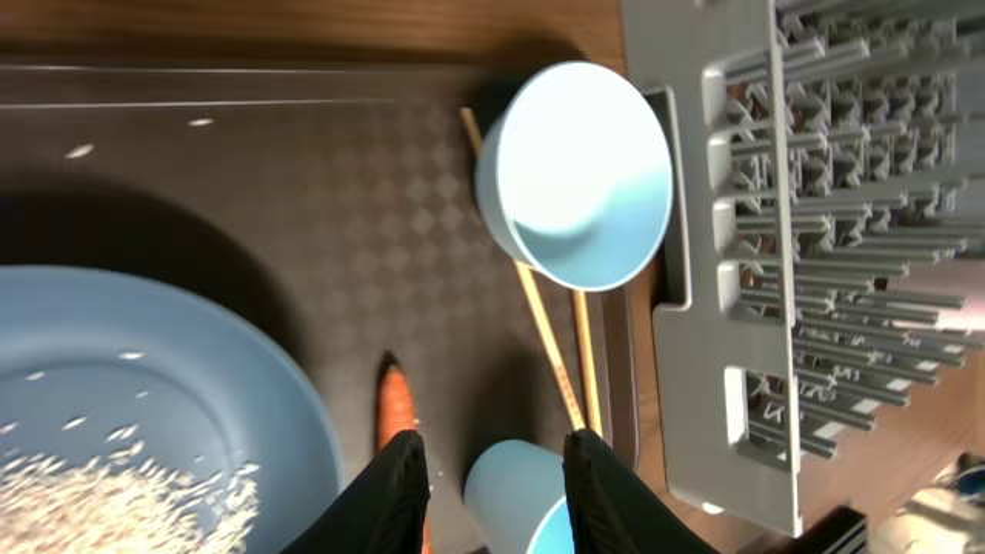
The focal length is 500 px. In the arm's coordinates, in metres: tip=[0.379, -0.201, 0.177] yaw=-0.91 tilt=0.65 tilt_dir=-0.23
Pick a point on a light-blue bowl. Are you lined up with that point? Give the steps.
Light-blue bowl: pixel (573, 171)
Where the gripper would land if lowered straight down: (308, 322)
Error right in the image: about 0.155 m
Error up in the image: about 0.086 m
Image right, in the arm's axes = (cos(yaw), sin(yaw)) = (cos(-0.91), sin(-0.91)) = (0.614, -0.790)
Image up, in the arm's axes = (-sin(yaw), cos(yaw)) = (0.790, 0.614)
Move = error right * image right + error up * image up = 0.155 * (0.614, -0.790) + 0.086 * (0.790, 0.614) = (0.163, -0.070) m
Goal = tip + move = (0.379, -0.201) + (0.163, -0.070) = (0.542, -0.271) m
Length of the move = sqrt(0.163^2 + (-0.070)^2) = 0.177 m
Lined up (within 0.02 m)? 0.177 >= 0.02, so no
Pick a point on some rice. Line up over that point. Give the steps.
Rice: pixel (94, 508)
Where the gripper would land if lowered straight down: (308, 322)
Error right in the image: about -0.088 m
Error up in the image: about -0.072 m
Image right, in the arm's axes = (cos(yaw), sin(yaw)) = (cos(-0.91), sin(-0.91)) = (0.614, -0.790)
Image up, in the arm's axes = (-sin(yaw), cos(yaw)) = (0.790, 0.614)
Move = error right * image right + error up * image up = -0.088 * (0.614, -0.790) + (-0.072) * (0.790, 0.614) = (-0.111, 0.025) m
Goal = tip + move = (0.379, -0.201) + (-0.111, 0.025) = (0.268, -0.176) m
Length of the move = sqrt((-0.111)^2 + 0.025^2) = 0.114 m
Lined up before moving (within 0.02 m)? 0.114 >= 0.02, so no
